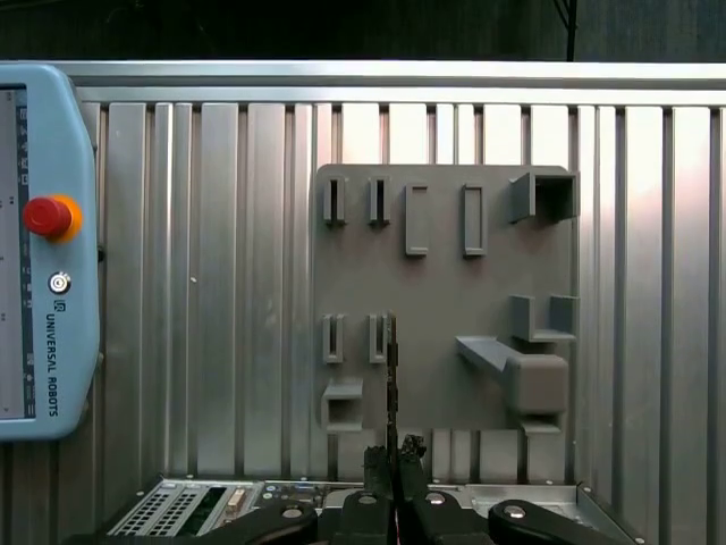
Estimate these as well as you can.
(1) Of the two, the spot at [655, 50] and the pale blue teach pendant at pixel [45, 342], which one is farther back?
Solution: The spot at [655, 50].
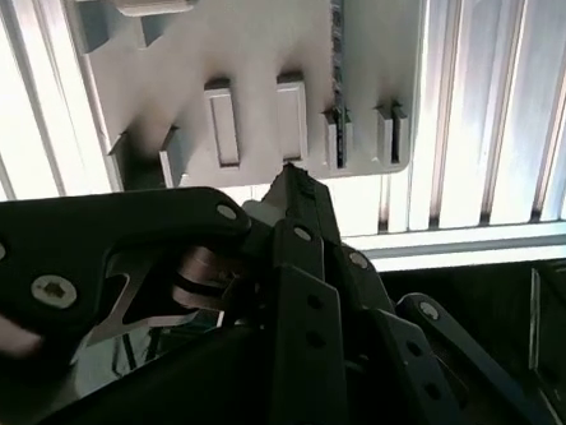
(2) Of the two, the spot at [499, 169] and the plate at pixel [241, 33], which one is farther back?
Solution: The spot at [499, 169].
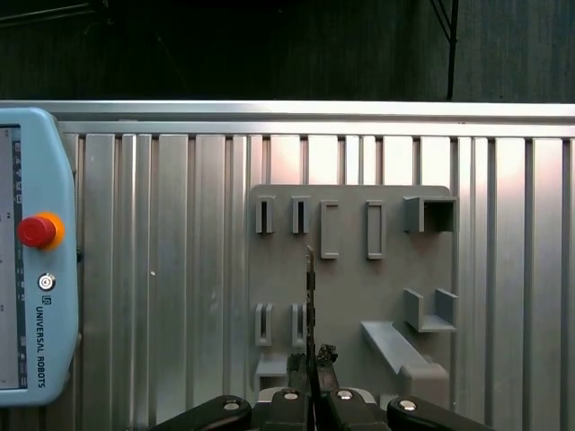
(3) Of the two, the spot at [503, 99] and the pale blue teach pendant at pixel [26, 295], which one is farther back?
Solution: The spot at [503, 99].
